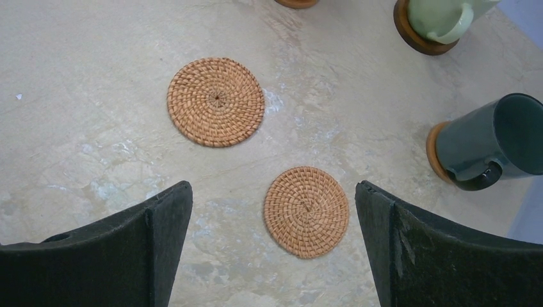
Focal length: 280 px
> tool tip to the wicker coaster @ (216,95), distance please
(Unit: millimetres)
The fingertips are 194 millimetres from the wicker coaster @ (216,95).
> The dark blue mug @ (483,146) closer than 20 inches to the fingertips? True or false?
true
